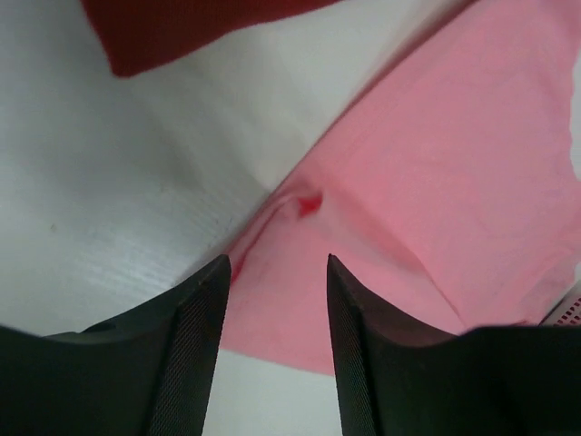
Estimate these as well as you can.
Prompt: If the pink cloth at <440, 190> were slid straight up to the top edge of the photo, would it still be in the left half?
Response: no

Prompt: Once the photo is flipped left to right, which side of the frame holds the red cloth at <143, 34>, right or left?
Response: right

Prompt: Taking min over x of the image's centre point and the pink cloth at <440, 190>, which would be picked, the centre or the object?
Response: the centre

